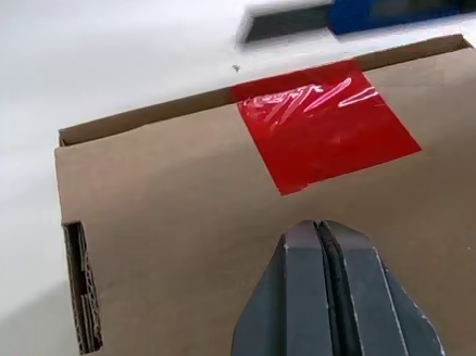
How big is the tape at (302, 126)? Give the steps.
True span ≈ 4.7 cm
Endpoints: (254, 143), (384, 100)
Apparent span = sqrt((384 - 254)^2 + (143 - 100)^2) = 137 px
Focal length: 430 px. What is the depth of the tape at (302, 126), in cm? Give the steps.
Depth = focal length * true span / apparent span = 430 * 4.7 / 137 = 14.8 cm
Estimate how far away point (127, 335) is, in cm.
9.7
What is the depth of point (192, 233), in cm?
11.3
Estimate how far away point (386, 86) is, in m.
0.148
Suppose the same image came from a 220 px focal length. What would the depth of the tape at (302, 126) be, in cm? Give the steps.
Depth = focal length * true span / apparent span = 220 * 4.7 / 137 = 7.5 cm
